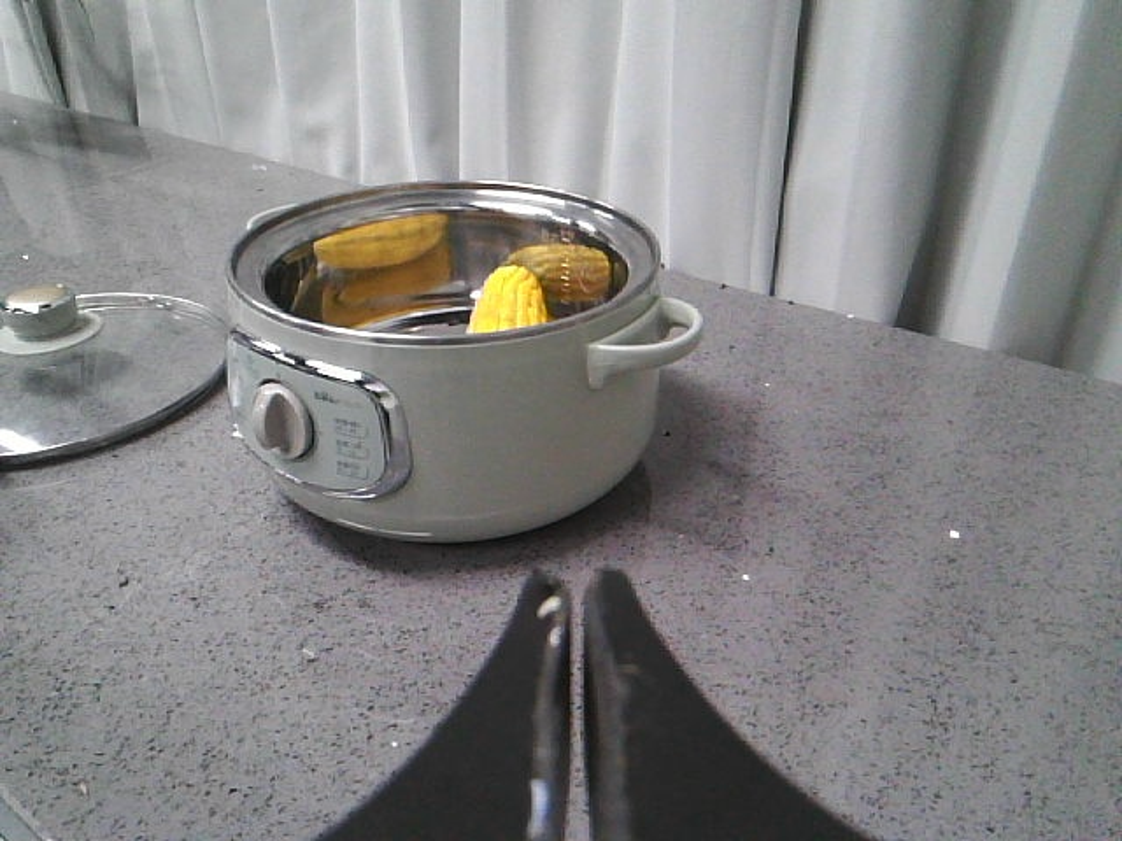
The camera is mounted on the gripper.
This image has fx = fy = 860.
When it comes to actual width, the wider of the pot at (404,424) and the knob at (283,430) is the pot.
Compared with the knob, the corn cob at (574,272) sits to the right in the photo.
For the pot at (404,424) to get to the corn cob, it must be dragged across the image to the right.
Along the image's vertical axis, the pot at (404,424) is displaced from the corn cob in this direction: down.
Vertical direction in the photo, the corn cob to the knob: down.
